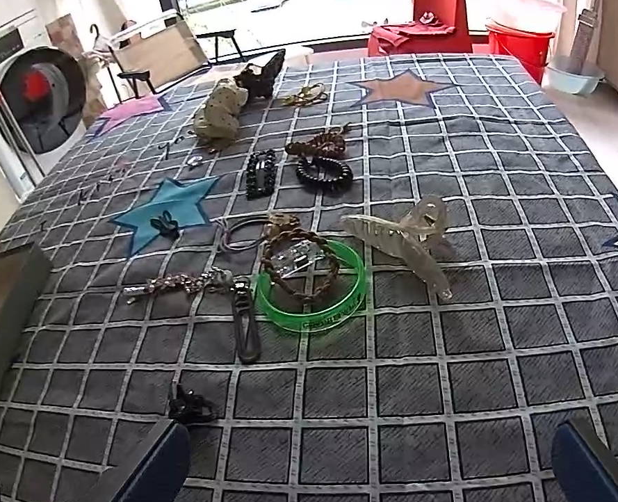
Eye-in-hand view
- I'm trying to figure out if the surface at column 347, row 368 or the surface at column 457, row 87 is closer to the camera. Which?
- The surface at column 347, row 368
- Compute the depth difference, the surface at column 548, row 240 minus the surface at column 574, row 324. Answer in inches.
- 2.3 inches
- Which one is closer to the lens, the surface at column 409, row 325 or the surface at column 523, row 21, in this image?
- The surface at column 409, row 325
